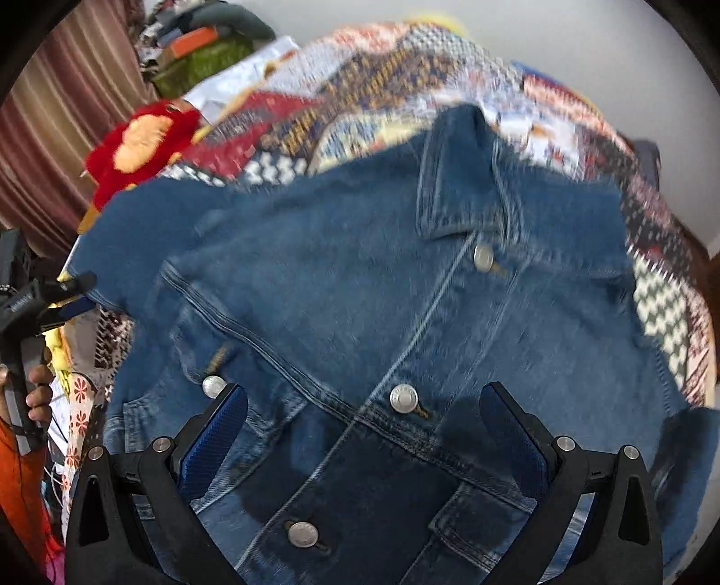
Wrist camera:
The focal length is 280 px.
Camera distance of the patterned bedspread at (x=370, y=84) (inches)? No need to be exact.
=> about 13 inches
